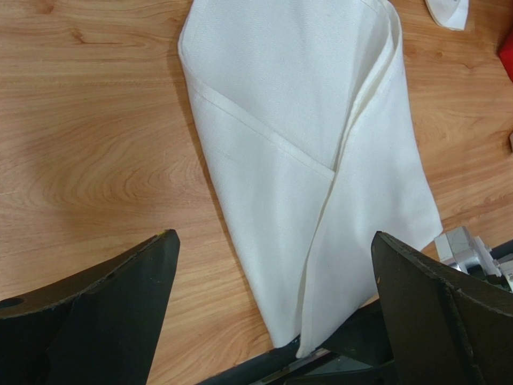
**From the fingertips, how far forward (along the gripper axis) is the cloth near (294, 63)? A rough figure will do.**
18 centimeters

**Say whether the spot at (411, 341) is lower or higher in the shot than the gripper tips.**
lower

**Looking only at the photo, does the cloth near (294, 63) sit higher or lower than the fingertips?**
higher

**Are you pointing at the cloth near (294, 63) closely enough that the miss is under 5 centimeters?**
yes

